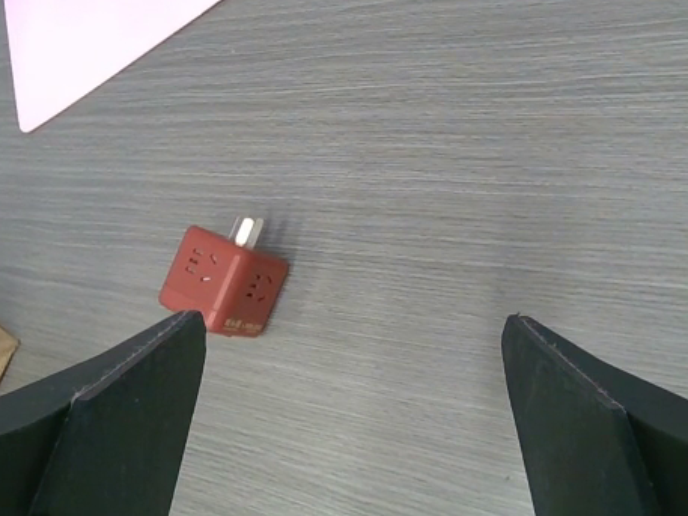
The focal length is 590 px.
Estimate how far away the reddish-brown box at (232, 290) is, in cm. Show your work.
Physical size: about 7.2 cm
Endpoints: (172, 266), (273, 306)
Apparent size = sqrt((273 - 172)^2 + (306 - 266)^2) = 109 px
Distance from the camera = focal length * physical size / apparent size = 590 * 7.2 / 109 = 39.0 cm
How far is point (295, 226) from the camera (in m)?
0.42
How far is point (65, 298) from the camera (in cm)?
50.5
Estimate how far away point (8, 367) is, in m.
0.52
